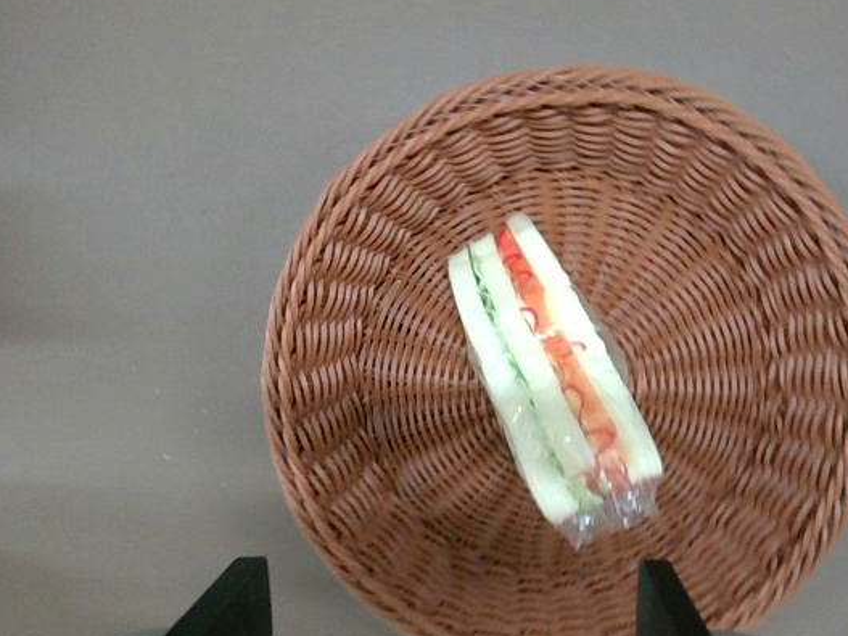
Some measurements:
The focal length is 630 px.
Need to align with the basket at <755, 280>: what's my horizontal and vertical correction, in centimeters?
Shift 14.2 cm to the right and 7.0 cm up.

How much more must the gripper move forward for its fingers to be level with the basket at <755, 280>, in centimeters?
Close to 17.1 cm.

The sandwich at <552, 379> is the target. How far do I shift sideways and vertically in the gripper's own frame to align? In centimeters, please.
The alignment correction needed for the sandwich at <552, 379> in the gripper's own frame is 3.1 cm to the right and 3.5 cm up.

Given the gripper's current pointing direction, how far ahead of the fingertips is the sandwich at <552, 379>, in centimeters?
Approx. 8.6 cm.

